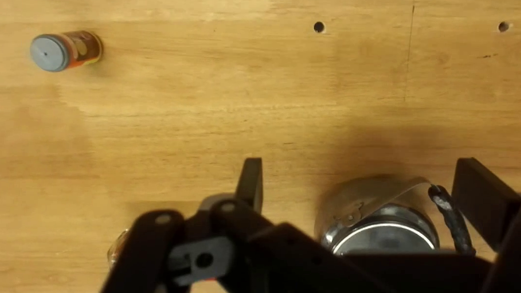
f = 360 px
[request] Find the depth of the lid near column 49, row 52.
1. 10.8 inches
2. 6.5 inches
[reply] 1
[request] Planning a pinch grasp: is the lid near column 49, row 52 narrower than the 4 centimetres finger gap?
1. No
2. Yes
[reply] 2
